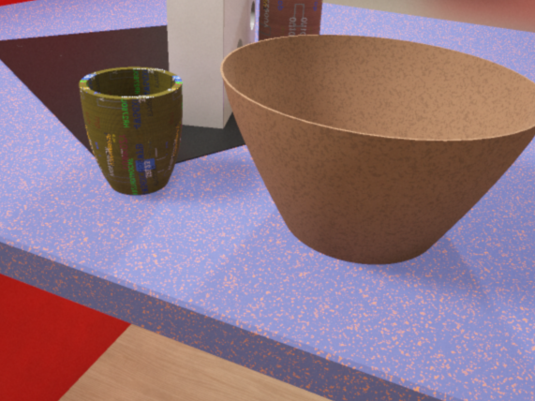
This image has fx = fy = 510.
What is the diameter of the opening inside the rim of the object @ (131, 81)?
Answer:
~5.2 cm
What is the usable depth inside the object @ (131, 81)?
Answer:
~6.5 cm
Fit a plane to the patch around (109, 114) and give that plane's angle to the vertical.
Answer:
~1°
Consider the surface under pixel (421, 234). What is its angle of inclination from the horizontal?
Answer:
~65°
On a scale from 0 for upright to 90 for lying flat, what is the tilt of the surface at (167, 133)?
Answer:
~4°
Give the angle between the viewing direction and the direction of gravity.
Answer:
~58°
